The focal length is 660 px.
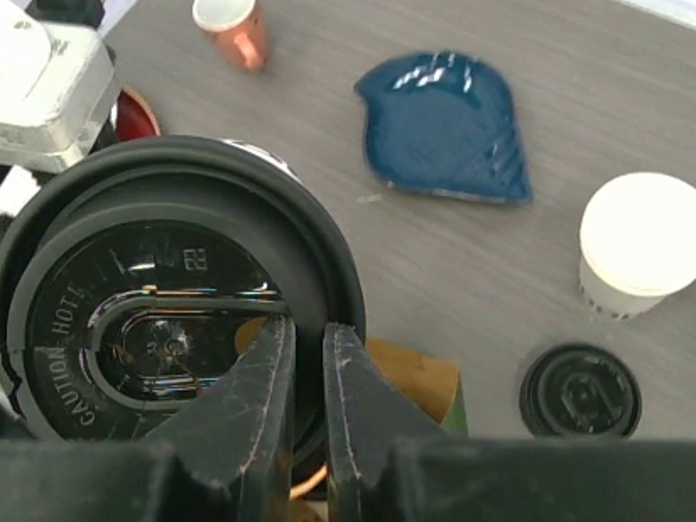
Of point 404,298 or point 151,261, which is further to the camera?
point 404,298

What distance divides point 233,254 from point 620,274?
15.45 inches

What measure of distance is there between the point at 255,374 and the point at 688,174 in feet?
2.020

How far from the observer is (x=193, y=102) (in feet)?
2.472

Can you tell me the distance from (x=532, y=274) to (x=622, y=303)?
0.343 feet

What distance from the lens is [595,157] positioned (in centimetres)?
64.0

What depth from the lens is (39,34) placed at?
0.195m

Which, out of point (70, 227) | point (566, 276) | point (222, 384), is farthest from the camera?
point (566, 276)

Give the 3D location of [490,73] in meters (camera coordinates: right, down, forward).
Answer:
(0.140, -0.185, 0.656)

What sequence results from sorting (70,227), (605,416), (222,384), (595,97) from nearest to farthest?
(222,384)
(70,227)
(605,416)
(595,97)

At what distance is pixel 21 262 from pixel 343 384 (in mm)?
89

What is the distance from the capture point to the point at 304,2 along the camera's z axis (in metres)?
0.780

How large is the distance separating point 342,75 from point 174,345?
0.625 metres

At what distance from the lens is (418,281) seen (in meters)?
0.625

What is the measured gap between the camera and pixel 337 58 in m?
0.740

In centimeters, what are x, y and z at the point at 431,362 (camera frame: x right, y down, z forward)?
(4.0, 4.9, 32.5)

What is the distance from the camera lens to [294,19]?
2.536 feet

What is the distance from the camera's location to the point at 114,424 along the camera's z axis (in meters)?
0.150

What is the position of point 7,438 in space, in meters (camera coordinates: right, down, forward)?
(-0.335, 0.174, 0.634)

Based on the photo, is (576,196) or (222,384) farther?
(576,196)

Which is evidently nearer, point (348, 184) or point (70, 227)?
point (70, 227)

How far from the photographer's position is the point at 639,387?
525 millimetres

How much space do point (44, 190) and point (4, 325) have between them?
0.033 metres
